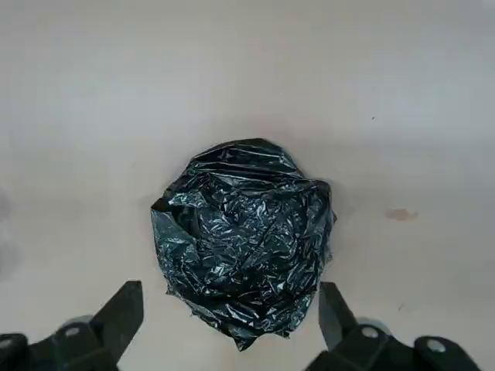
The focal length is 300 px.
1. Is 700 mm more than the distance from the fingertips to the black bag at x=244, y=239? True or false?
True
